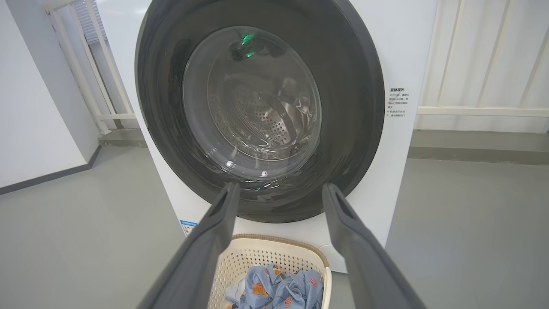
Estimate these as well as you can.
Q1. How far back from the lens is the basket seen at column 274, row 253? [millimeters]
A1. 540 mm

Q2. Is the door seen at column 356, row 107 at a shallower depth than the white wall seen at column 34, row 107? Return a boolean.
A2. true

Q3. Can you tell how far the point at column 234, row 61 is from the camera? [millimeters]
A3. 394 mm

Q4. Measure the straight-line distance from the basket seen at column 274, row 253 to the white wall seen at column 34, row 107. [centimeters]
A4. 144.1 cm

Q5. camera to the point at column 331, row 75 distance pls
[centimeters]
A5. 30.5 cm

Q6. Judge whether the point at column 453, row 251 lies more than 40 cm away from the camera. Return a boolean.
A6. true

